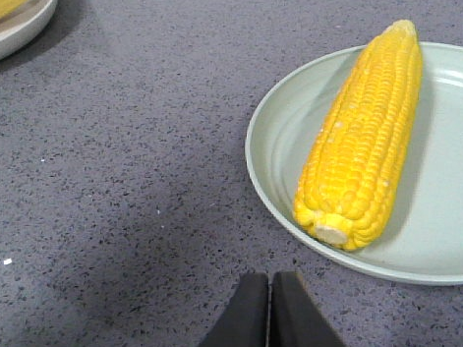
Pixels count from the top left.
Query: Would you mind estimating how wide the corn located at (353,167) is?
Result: About 0.048 m.
